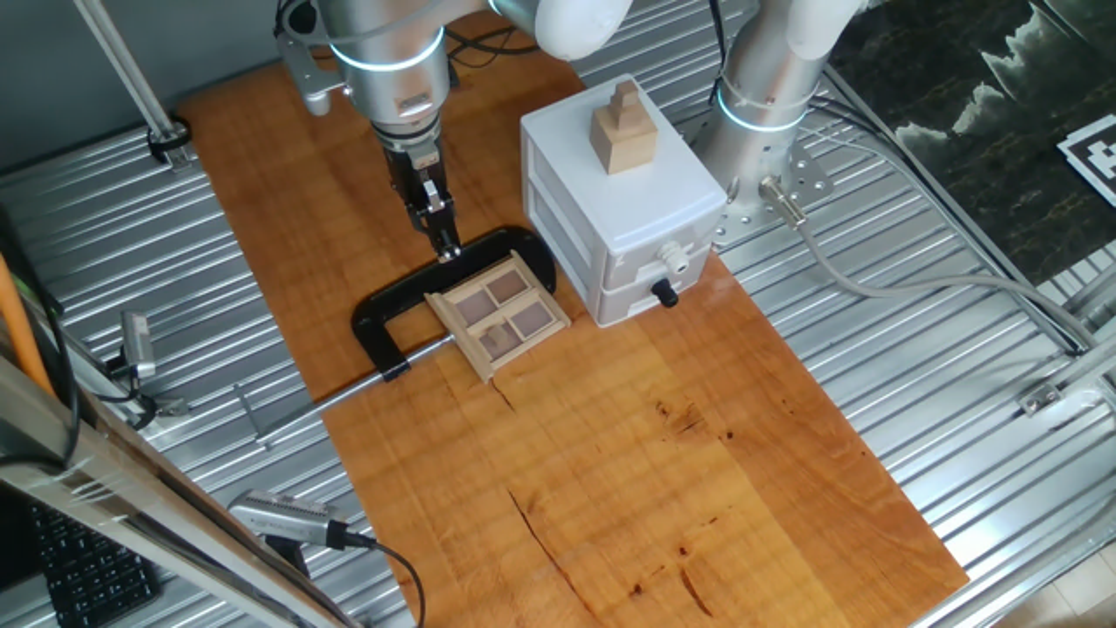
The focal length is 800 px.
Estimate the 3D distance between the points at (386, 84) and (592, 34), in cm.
18.7
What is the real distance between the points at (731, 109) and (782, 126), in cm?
7.2
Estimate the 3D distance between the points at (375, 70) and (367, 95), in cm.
2.7
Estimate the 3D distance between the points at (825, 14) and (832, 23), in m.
0.03
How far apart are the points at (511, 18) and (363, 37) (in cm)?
12.2
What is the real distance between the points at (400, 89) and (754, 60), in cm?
49.6
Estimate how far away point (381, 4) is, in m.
0.63
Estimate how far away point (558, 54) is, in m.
0.66
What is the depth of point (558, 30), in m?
0.63
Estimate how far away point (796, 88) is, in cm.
101.9
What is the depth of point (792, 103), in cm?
104.5
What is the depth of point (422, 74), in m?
0.71
